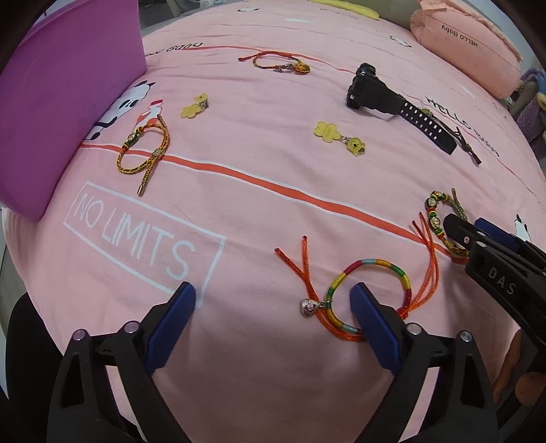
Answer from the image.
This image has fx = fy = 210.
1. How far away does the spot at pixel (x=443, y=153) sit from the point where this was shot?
6.2 inches
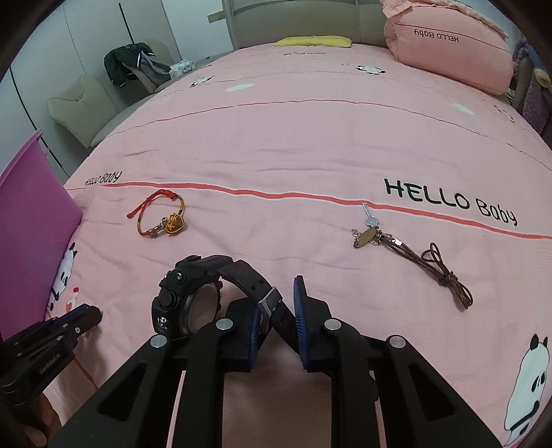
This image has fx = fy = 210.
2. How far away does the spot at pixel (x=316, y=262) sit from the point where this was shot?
5.9 inches
